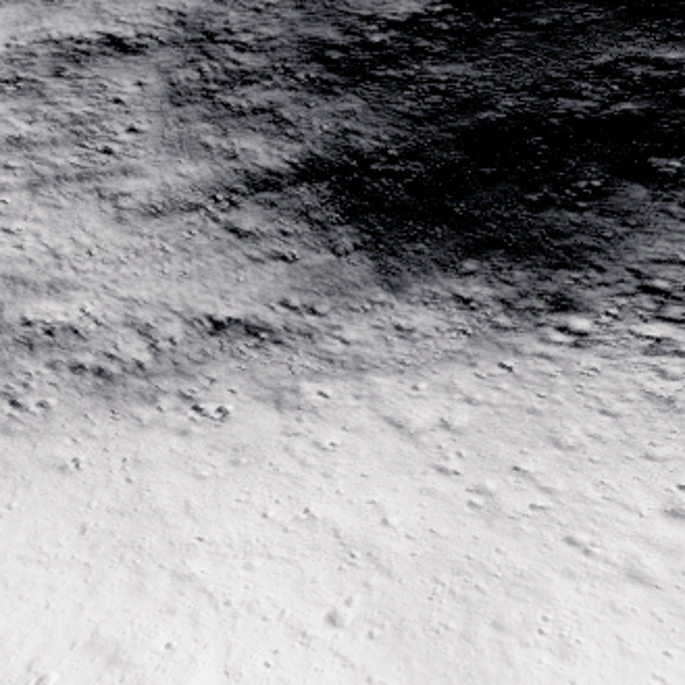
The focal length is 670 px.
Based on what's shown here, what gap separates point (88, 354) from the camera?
113ft

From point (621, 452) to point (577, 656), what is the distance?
29.9ft

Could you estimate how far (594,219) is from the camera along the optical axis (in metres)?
34.9

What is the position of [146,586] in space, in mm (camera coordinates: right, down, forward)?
(-5871, 7504, 22162)

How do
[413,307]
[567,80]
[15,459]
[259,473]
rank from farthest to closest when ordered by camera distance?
[567,80], [413,307], [15,459], [259,473]

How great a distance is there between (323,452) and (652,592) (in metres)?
13.7

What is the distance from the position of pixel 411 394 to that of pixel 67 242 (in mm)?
23735

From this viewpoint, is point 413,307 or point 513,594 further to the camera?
point 413,307

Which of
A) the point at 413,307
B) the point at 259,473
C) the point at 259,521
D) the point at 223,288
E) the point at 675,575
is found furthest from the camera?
the point at 223,288

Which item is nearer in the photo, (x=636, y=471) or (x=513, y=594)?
(x=513, y=594)

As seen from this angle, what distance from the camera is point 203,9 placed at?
217 feet

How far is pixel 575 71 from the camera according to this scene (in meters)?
44.1

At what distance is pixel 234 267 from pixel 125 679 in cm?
2442

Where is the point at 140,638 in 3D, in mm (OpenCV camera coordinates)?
(-5433, 8180, 19963)

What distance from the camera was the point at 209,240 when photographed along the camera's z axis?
41074 millimetres

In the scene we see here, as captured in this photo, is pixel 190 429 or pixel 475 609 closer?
pixel 475 609

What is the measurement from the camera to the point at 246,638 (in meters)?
19.1

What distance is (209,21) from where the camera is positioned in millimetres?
63753

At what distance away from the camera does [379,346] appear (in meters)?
33.4

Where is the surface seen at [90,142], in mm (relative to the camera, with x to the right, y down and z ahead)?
(-17713, -14569, 50511)

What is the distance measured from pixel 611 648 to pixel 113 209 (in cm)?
3823

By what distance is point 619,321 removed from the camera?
2967 centimetres

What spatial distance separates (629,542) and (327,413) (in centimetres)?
1418
